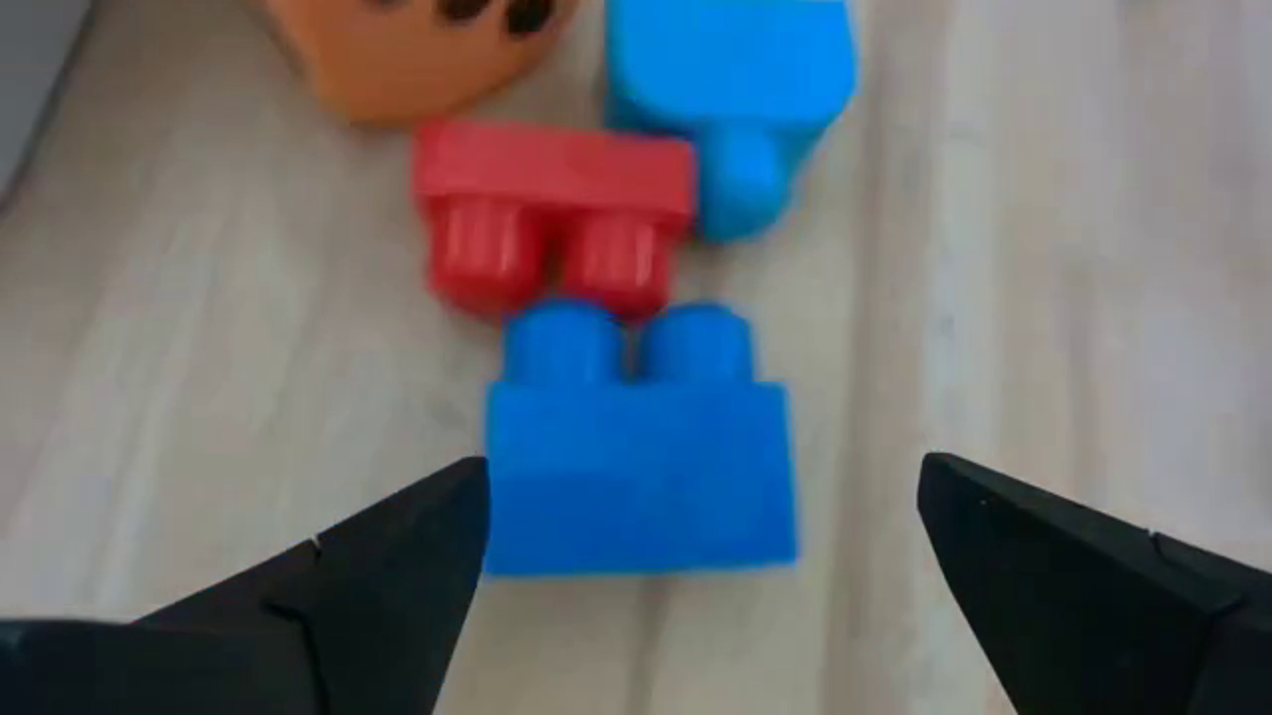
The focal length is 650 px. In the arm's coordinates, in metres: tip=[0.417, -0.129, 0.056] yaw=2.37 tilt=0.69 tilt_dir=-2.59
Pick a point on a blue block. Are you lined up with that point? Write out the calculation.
Blue block: pixel (642, 487)
Going straight down, the gripper lands at: (664, 494)
Gap right in the picture ≈ -0.005 m
Gap up in the picture ≈ 0.001 m
Picture right, in the arm's axes = (cos(yaw), sin(yaw)) = (cos(2.37), sin(2.37)) = (-0.717, 0.697)
Picture up, in the arm's axes = (-sin(yaw), cos(yaw)) = (-0.697, -0.717)
Move = gap right × picture right + gap up × picture up = -0.005 × (-0.717, 0.697) + 0.001 × (-0.697, -0.717) = (0.003, -0.004) m
New position = tip + move = (0.417, -0.129) + (0.003, -0.004) = (0.420, -0.133) m
Length of the move = √(0.003² + (-0.004)²) = 0.005 m
Lined up (within 0.02 m)? 0.005 < 0.02, so yes
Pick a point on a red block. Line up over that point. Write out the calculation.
Red block: pixel (531, 191)
Going straight down, the gripper lands at: (664, 494)
Gap right in the picture ≈ -0.032 m
Gap up in the picture ≈ 0.068 m
Picture right, in the arm's axes = (cos(yaw), sin(yaw)) = (cos(2.37), sin(2.37)) = (-0.717, 0.697)
Picture up, in the arm's axes = (-sin(yaw), cos(yaw)) = (-0.697, -0.717)
Move = gap right × picture right + gap up × picture up = -0.032 × (-0.717, 0.697) + 0.068 × (-0.697, -0.717) = (-0.024, -0.071) m
New position = tip + move = (0.417, -0.129) + (-0.024, -0.071) = (0.393, -0.200) m
Length of the move = √((-0.024)² + (-0.071)²) = 0.075 m
Lined up before the move (within 0.02 m)? 0.075 ≥ 0.02, so no
